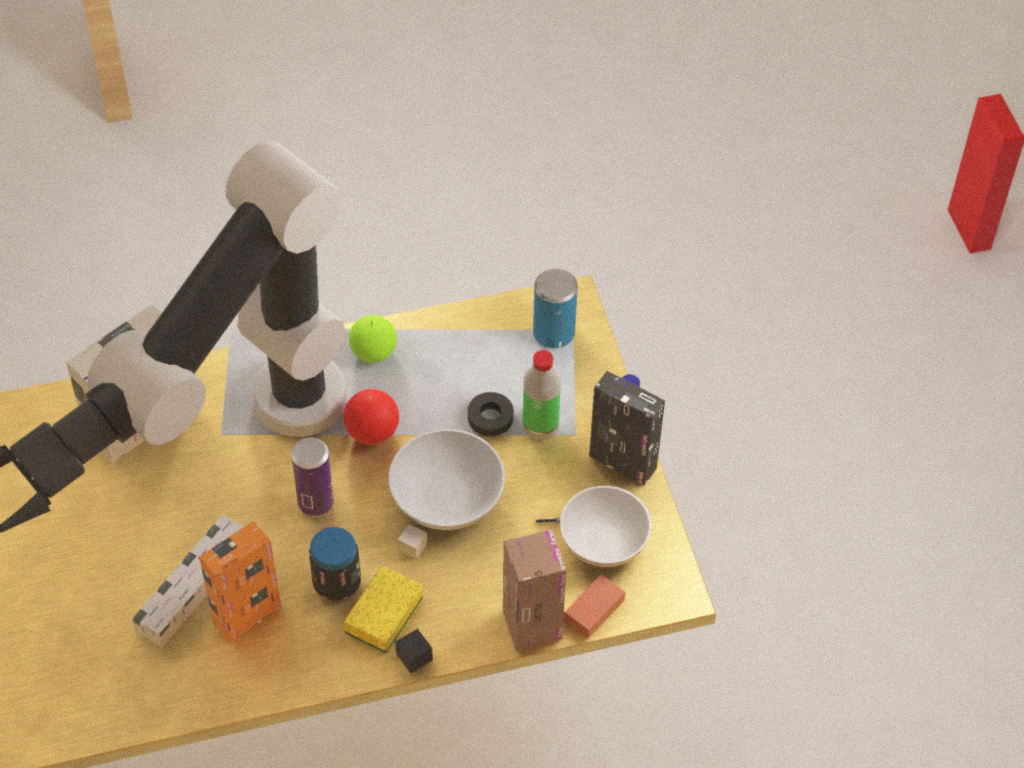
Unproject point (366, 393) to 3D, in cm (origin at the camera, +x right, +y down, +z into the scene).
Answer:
(-21.5, 1.4, 305.7)

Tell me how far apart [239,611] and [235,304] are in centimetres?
43.4

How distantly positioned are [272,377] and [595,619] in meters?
0.602

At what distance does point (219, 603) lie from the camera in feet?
9.233

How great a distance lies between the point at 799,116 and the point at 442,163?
2.488 ft

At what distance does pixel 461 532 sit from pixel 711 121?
1601mm

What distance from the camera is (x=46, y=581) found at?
2949mm

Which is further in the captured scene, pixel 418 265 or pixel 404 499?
pixel 418 265

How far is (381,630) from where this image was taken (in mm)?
2872

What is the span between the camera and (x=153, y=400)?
267.3cm

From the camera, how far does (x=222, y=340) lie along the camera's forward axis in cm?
397.1

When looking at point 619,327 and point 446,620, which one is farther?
point 619,327

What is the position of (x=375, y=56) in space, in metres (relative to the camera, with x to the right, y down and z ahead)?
(-0.292, -0.701, 4.425)

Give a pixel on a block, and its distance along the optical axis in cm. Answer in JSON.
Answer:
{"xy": [414, 650], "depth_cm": 284.7}

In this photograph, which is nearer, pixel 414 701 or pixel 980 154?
pixel 414 701

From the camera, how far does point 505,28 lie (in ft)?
14.694

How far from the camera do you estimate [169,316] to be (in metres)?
2.722

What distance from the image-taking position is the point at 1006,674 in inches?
140.28
